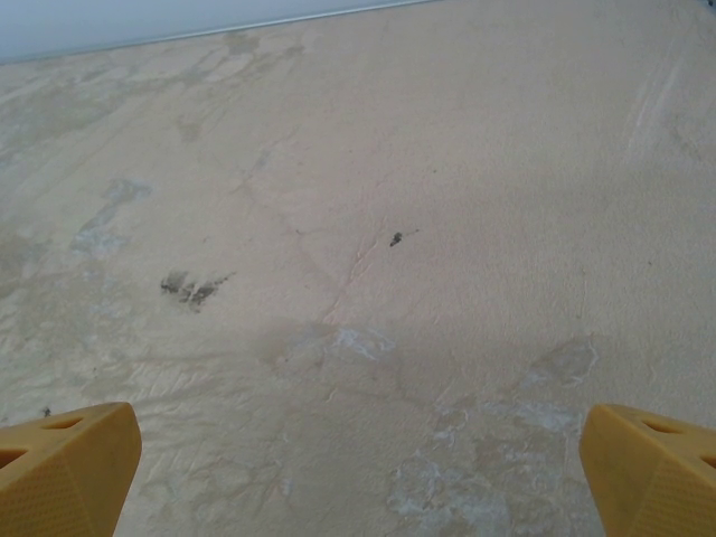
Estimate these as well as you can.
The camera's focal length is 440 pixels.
Find the distance between pixel (47,396) and the camera. Measure in millimetres. Return JSON.
Answer:
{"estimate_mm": 180}
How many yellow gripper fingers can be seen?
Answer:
Two yellow fingers.
Does the tabletop seen at (190,288) appear deeper in the image than pixel (305,59)? Return JSON.
Answer:
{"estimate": false}
If I'm looking through this camera, how far away is pixel (587,455) (millimetres)? Return JSON.
Answer:
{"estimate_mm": 92}
camera distance: pixel (99,470) less than pixel (399,350)? Return JSON.
Answer:
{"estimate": true}
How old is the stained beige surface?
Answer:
The photo can't tell me how old that surface is.
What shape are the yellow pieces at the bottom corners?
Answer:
They are chunky wedges with rounded corners and angled sides.
